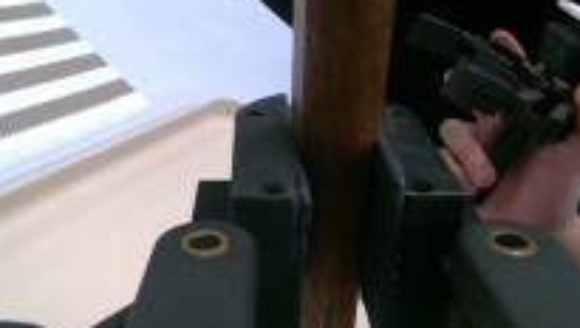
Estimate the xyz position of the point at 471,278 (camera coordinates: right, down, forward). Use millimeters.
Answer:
(20, 13, 72)

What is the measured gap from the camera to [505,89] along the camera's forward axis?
1.298ft

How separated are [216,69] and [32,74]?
15.8 centimetres

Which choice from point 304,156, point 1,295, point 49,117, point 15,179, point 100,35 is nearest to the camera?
point 304,156

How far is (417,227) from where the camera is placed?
0.080m

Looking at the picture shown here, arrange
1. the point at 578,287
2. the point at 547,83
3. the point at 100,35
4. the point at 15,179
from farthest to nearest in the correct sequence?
the point at 547,83, the point at 100,35, the point at 15,179, the point at 578,287

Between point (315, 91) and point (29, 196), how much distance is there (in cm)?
18.5

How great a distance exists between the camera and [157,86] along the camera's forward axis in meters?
0.371

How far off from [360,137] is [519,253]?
0.087 ft

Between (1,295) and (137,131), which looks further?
(137,131)

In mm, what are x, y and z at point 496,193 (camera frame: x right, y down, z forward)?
(157, 22, 481)

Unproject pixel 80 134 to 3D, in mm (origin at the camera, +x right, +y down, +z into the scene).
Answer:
(-102, -15, 294)

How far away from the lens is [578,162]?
0.432 meters

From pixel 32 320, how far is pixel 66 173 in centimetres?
6.9

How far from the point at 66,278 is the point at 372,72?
18.0 cm

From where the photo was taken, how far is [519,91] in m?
0.405

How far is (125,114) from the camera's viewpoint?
13.00 inches

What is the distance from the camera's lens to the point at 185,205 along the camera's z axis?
0.990 ft

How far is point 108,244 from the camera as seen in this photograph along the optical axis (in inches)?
9.95

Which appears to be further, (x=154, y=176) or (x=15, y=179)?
(x=154, y=176)

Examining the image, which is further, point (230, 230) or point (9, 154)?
point (9, 154)

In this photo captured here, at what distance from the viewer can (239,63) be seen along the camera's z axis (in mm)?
469
